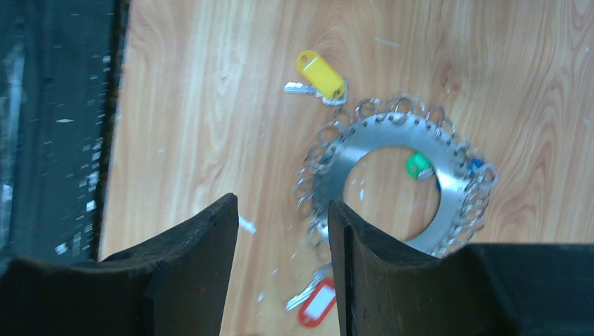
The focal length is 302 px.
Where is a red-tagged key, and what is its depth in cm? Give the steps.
Position in the image: (316, 308)
Edge pixels: (310, 296), (329, 310)
Size in the image = √((329 − 310)² + (310 − 296)²) = 24 px
Physical size ≈ 2.1 cm
Distance from the camera = focal length × physical size ÷ size in the image = 302 × 2.1 ÷ 24 = 26.4 cm
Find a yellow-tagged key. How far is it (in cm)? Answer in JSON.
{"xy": [320, 73], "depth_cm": 24.9}
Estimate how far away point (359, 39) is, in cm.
25.4
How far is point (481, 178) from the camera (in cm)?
26.6
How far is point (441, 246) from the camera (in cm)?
26.9
